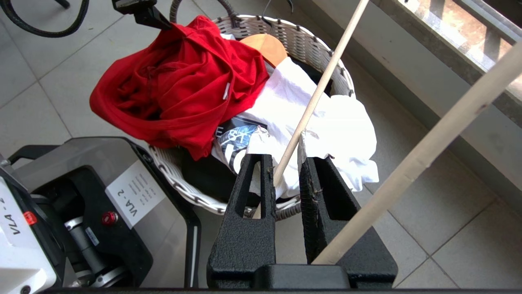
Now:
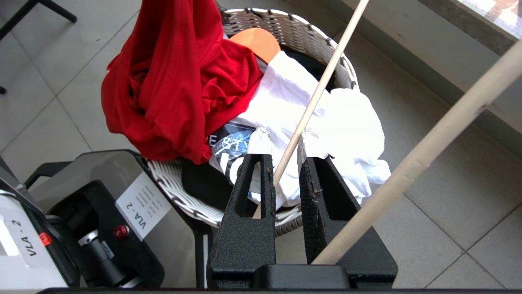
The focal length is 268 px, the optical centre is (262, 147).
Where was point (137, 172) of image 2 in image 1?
[131, 160]
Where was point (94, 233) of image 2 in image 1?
[76, 221]
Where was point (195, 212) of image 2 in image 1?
[196, 198]
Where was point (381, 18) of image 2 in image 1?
[370, 42]
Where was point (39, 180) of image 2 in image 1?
[19, 162]
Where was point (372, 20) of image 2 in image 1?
[362, 43]
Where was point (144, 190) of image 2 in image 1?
[138, 178]
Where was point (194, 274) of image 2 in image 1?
[184, 264]
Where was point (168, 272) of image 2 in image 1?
[156, 261]
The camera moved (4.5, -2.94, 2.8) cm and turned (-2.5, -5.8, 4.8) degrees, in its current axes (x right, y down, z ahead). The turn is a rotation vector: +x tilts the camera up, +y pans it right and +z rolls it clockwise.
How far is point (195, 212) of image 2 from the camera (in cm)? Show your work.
Match in image 1: (196, 198)
Lens distortion: small
Corrected for the turn = (196, 198) rotated by (2.5, 5.8, -4.8) degrees = (228, 189)
Parallax in x = 228 - 195 = 33 px
Pixels from centre = 228 - 262 = -34 px
Depth = (focal length · move right - pixels from centre · move ahead) / parallax = (268 · 4.5 - (-34) · 2.8) / 33 = (1206 - (-95.2)) / 33 = 1301.2 / 33 = 39.4 cm
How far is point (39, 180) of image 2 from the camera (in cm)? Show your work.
Match in image 1: (19, 162)
Lens distortion: small
Corrected for the turn = (19, 162) rotated by (2.5, 5.8, -4.8) degrees = (66, 167)
Parallax in x = 66 - 39 = 27 px
Pixels from centre = 66 - 262 = -196 px
Depth = (focal length · move right - pixels from centre · move ahead) / parallax = (268 · 4.5 - (-196) · 2.8) / 27 = (1206 - (-548.8)) / 27 = 1754.8 / 27 = 65.0 cm
